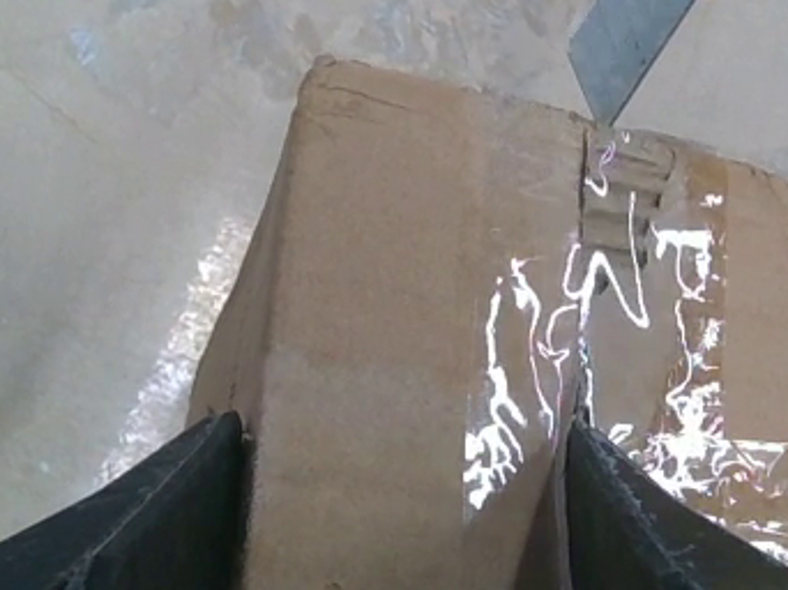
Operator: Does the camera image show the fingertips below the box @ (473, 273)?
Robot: Yes
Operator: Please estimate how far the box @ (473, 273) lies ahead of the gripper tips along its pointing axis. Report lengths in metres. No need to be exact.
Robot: 0.02m
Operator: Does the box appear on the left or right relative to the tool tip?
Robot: Right
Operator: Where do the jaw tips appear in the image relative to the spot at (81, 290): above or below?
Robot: Below
